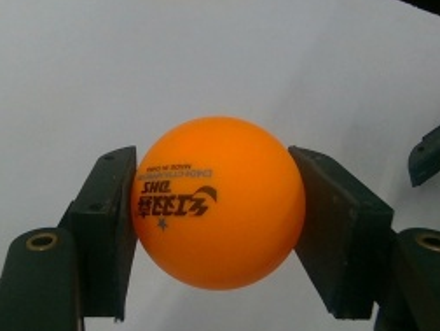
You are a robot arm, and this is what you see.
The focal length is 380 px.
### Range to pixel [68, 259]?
6.4 centimetres

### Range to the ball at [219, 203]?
8.2 centimetres

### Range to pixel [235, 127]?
9.3 centimetres

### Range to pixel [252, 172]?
8.6 centimetres

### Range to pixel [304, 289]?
18.4 centimetres

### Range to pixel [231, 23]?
29.0 centimetres

